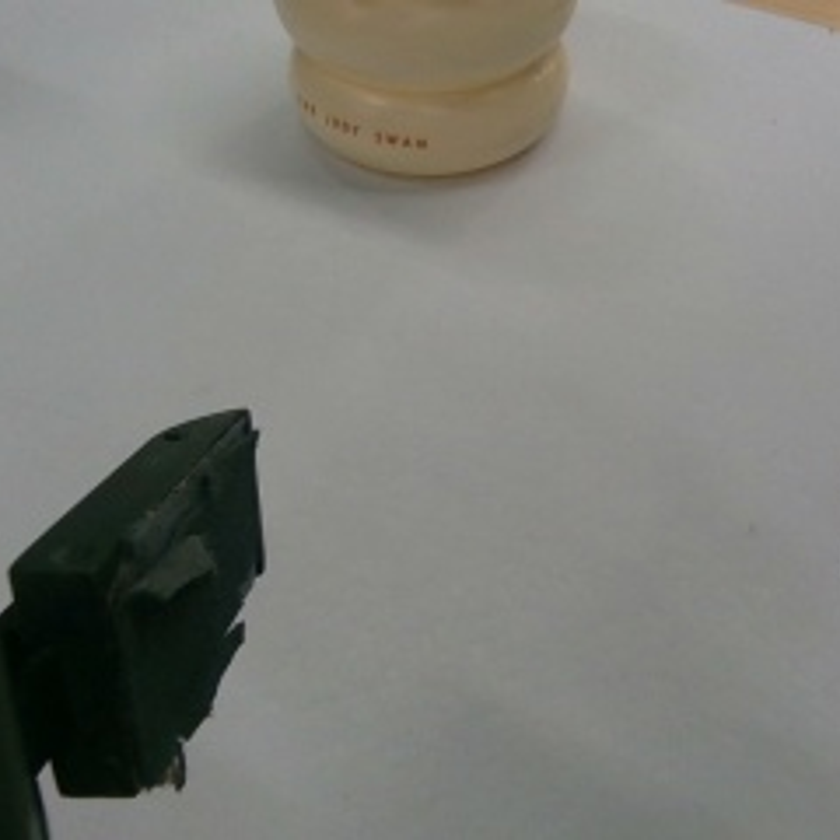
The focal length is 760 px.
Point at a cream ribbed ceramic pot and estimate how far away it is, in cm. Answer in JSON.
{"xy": [428, 78], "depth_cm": 23.6}
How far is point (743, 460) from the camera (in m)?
0.203
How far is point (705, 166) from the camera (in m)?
0.278
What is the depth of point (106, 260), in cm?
24.6
